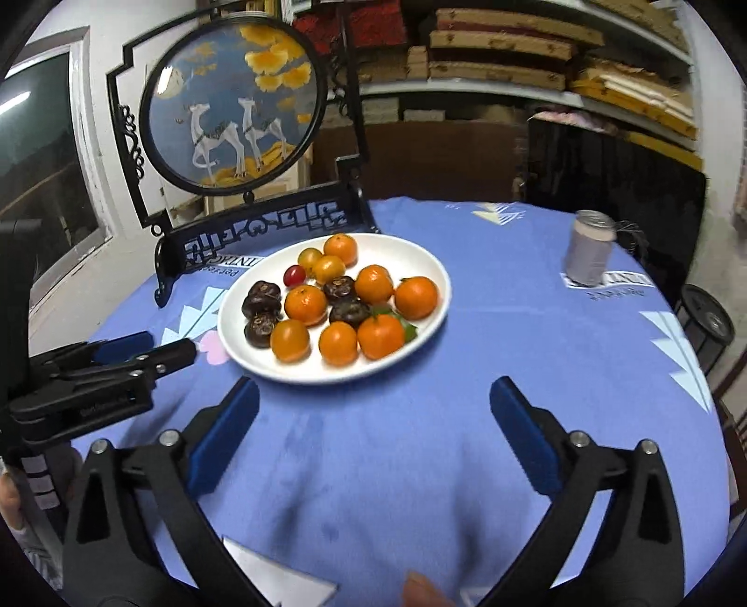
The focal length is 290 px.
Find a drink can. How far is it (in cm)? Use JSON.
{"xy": [592, 235], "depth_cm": 27.2}
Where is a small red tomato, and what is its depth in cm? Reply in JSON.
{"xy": [294, 277], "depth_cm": 34.3}
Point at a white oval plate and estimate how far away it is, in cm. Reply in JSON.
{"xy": [403, 257], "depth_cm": 36.4}
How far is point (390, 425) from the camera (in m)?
0.208
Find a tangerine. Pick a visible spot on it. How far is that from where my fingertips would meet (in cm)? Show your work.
Where the fingertips would meet: pixel (376, 375), depth ≈ 12.9 cm
Tangerine: pixel (338, 340), depth ≈ 23.7 cm
Forward = object depth - fingertip depth = 23.7 - 12.9 = 10.8 cm
Right of the fingertips ≈ -3.1 cm
Down from the fingertips ≈ 0.0 cm
Distance = √(forward² + right² + down²) = √(10.8² + (-3.1)² + 0.0²) = 11.2 cm
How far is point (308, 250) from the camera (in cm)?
36.7
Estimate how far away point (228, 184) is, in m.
0.386
